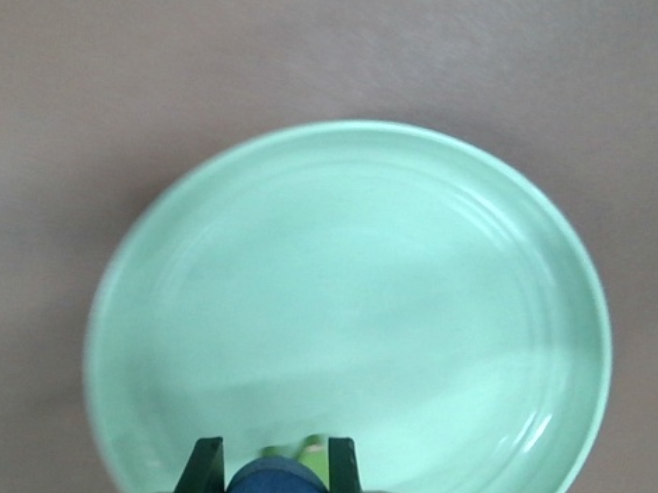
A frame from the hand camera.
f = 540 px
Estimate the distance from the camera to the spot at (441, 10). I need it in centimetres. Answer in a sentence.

I'd say 20.4 cm.

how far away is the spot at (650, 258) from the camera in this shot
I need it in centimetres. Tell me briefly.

Close to 22.7 cm.

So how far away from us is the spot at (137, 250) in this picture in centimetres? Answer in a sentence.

The camera is 19.6 cm from the spot at (137, 250).

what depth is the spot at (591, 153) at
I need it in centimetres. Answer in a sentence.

It's roughly 21.7 cm from the lens.

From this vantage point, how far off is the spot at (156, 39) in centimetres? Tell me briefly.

Around 20.1 cm.

